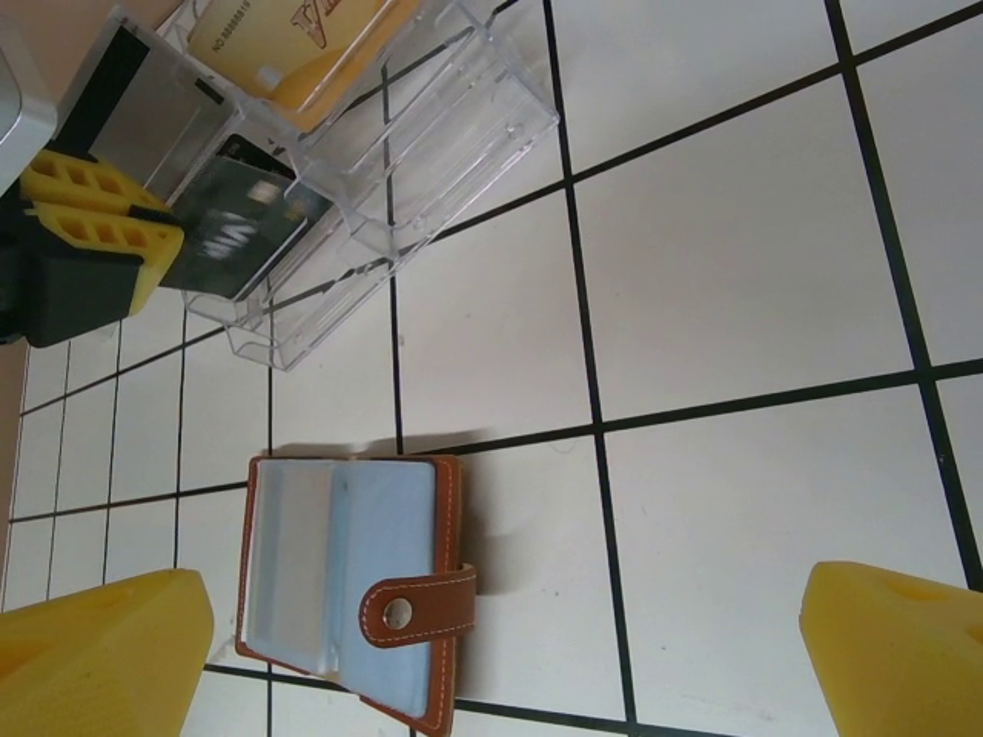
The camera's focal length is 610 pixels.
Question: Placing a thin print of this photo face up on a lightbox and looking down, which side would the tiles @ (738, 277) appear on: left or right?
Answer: Right

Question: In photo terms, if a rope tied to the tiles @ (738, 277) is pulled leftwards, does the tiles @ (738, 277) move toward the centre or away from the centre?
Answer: Toward the centre

